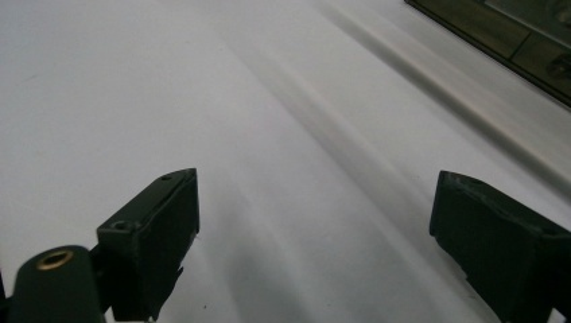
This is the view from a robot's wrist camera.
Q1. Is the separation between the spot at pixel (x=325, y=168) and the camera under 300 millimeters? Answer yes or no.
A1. yes

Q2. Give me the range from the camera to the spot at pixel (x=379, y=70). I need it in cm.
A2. 16.6 centimeters

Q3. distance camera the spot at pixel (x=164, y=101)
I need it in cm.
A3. 15.7 centimeters

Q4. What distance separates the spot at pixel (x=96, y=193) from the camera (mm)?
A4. 131 millimeters

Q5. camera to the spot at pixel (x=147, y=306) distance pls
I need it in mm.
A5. 63 millimeters

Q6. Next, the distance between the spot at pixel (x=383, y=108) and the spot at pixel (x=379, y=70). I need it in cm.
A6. 2.8 centimeters

